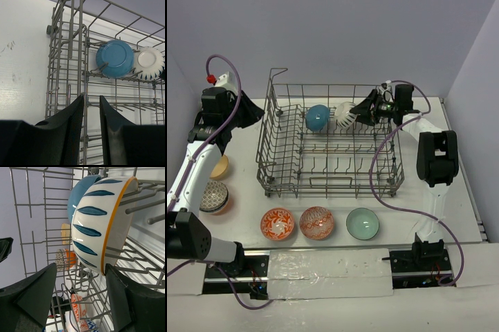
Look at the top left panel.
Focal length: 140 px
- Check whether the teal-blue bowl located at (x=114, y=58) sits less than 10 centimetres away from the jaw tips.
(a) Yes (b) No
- (b)
